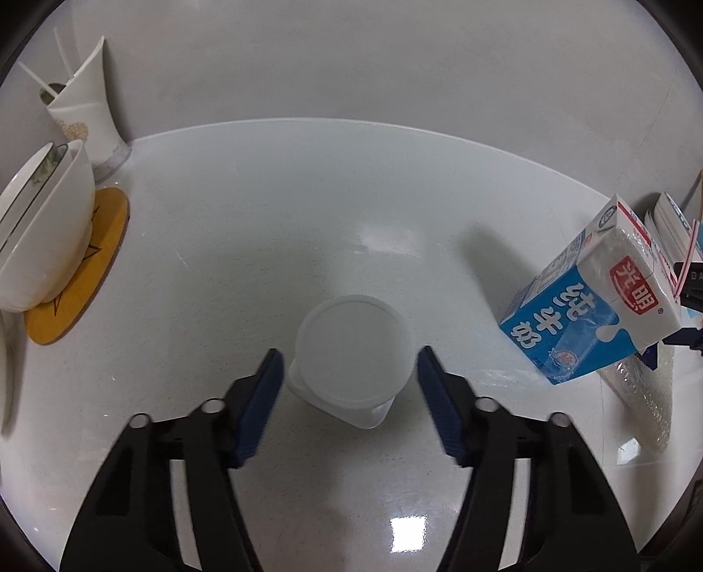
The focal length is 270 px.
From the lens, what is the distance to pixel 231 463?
0.203 ft

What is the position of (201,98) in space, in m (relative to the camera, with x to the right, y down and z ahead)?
(-0.174, -0.224, 0.224)

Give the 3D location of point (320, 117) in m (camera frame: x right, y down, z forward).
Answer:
(-0.032, -0.194, 0.261)

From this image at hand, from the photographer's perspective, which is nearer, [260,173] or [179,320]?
[179,320]

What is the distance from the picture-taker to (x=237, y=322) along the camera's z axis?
0.150m

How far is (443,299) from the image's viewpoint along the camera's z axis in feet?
0.542

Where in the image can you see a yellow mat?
(95, 269)

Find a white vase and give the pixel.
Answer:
[90,110]

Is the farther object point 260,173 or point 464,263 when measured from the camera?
point 260,173

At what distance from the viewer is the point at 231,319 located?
15.1 cm

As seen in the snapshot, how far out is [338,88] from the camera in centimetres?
22.7

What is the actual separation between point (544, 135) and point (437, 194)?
0.659 ft

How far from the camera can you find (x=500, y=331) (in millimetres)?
157

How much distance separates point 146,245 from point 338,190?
0.165 meters

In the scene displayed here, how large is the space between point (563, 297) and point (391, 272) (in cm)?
10.6

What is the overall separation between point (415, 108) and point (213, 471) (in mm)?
326

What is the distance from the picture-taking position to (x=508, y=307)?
0.165 meters

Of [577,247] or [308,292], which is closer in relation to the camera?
[577,247]

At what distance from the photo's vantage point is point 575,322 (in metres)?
0.104
